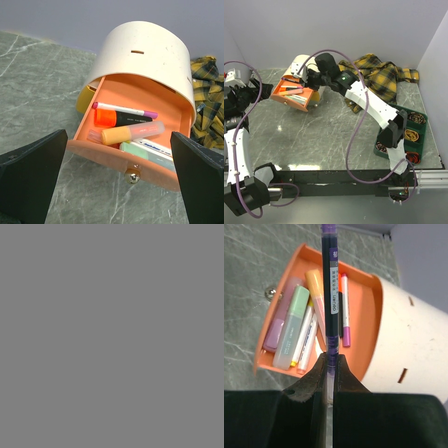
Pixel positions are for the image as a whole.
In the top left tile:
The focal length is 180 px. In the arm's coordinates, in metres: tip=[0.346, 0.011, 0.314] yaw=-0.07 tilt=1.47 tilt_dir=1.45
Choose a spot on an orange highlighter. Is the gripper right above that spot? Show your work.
Orange highlighter: at (104, 117)
Going straight down, the gripper lands at: (59, 191)
Gap right in the image ~ 0.022 m
Gap up in the image ~ 0.083 m
Image right, in the arm's axes = (cos(yaw), sin(yaw)) = (cos(-0.07), sin(-0.07)) = (0.998, -0.070)
Image up, in the arm's axes = (-sin(yaw), cos(yaw)) = (0.070, 0.998)
Move = gap right * image right + gap up * image up = 0.022 * (0.998, -0.070) + 0.083 * (0.070, 0.998) = (0.028, 0.081) m
New position = tip + move = (0.346, 0.011) + (0.028, 0.081) = (0.374, 0.092) m
Length of the move = sqrt(0.028**2 + 0.081**2) = 0.086 m
Lined up (within 0.02 m)? 0.086 >= 0.02, so no
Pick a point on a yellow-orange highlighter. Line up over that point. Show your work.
Yellow-orange highlighter: at (130, 133)
Going straight down, the gripper lands at: (59, 191)
Gap right in the image ~ 0.064 m
Gap up in the image ~ 0.061 m
Image right, in the arm's axes = (cos(yaw), sin(yaw)) = (cos(-0.07), sin(-0.07)) = (0.998, -0.070)
Image up, in the arm's axes = (-sin(yaw), cos(yaw)) = (0.070, 0.998)
Move = gap right * image right + gap up * image up = 0.064 * (0.998, -0.070) + 0.061 * (0.070, 0.998) = (0.068, 0.056) m
New position = tip + move = (0.346, 0.011) + (0.068, 0.056) = (0.414, 0.067) m
Length of the move = sqrt(0.068**2 + 0.056**2) = 0.088 m
Lined up before the move (within 0.02 m)? 0.088 >= 0.02, so no
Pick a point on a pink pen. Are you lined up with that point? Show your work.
Pink pen: at (126, 109)
Going straight down, the gripper lands at: (59, 191)
Gap right in the image ~ 0.059 m
Gap up in the image ~ 0.107 m
Image right, in the arm's axes = (cos(yaw), sin(yaw)) = (cos(-0.07), sin(-0.07)) = (0.998, -0.070)
Image up, in the arm's axes = (-sin(yaw), cos(yaw)) = (0.070, 0.998)
Move = gap right * image right + gap up * image up = 0.059 * (0.998, -0.070) + 0.107 * (0.070, 0.998) = (0.066, 0.103) m
New position = tip + move = (0.346, 0.011) + (0.066, 0.103) = (0.412, 0.114) m
Length of the move = sqrt(0.066**2 + 0.103**2) = 0.122 m
Lined up (within 0.02 m)? 0.122 >= 0.02, so no
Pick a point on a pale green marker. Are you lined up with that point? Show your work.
Pale green marker: at (144, 153)
Going straight down, the gripper lands at: (59, 191)
Gap right in the image ~ 0.092 m
Gap up in the image ~ 0.036 m
Image right, in the arm's axes = (cos(yaw), sin(yaw)) = (cos(-0.07), sin(-0.07)) = (0.998, -0.070)
Image up, in the arm's axes = (-sin(yaw), cos(yaw)) = (0.070, 0.998)
Move = gap right * image right + gap up * image up = 0.092 * (0.998, -0.070) + 0.036 * (0.070, 0.998) = (0.094, 0.029) m
New position = tip + move = (0.346, 0.011) + (0.094, 0.029) = (0.440, 0.040) m
Length of the move = sqrt(0.094**2 + 0.029**2) = 0.098 m
Lined up (within 0.02 m)? 0.098 >= 0.02, so no
